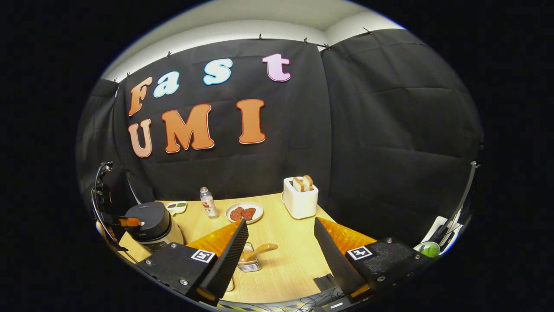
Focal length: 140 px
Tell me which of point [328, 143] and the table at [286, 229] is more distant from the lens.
point [328, 143]
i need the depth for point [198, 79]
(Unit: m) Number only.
0.632
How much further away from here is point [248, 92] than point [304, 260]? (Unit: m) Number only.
0.431
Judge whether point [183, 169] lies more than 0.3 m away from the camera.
Yep.
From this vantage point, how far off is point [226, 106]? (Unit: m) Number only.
0.733
